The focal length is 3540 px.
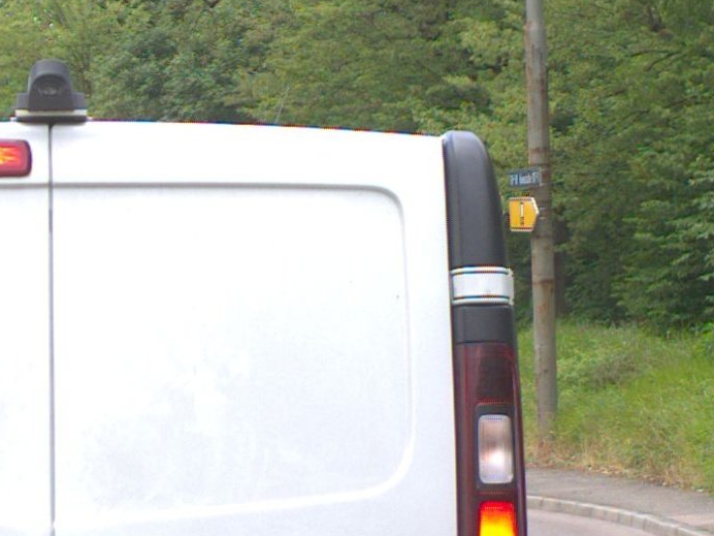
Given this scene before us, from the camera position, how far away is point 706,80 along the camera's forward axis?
4426cm

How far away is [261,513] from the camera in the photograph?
6.55 meters

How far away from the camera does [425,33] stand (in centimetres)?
6943

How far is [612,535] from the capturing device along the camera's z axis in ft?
88.7

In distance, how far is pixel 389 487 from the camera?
21.7 ft

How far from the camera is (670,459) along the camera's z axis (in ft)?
109

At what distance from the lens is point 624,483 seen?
33085mm

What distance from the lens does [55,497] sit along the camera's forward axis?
6506 mm

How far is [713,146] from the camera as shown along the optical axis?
43679 millimetres
